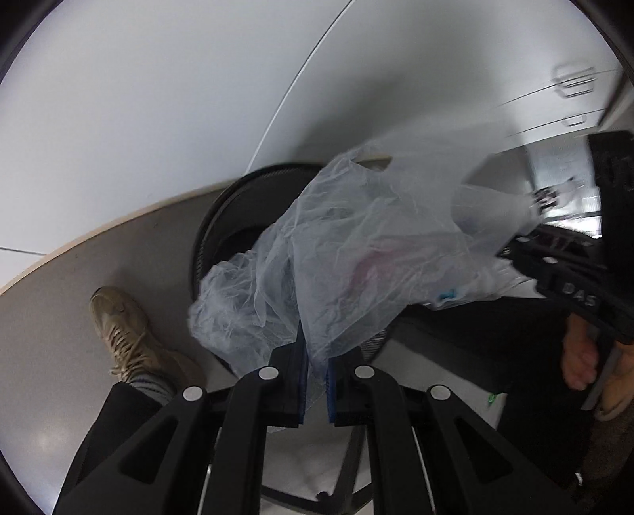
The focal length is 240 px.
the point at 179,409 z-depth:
5 centimetres
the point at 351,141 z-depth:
22 centimetres
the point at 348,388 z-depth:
8 centimetres
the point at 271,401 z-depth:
7 centimetres
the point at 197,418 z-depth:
5 centimetres
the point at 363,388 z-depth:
7 centimetres
